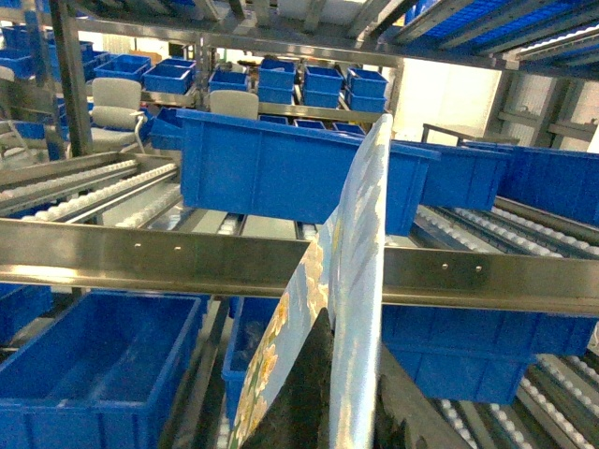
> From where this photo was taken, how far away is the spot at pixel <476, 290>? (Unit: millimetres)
644 millimetres
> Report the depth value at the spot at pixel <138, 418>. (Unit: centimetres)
75.6 centimetres
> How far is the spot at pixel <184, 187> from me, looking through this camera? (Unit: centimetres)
69.5 centimetres
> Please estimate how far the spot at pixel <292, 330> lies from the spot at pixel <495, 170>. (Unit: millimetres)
1012 millimetres
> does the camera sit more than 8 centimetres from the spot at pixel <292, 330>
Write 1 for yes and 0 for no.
1
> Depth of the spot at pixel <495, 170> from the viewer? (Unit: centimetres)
99.3 centimetres
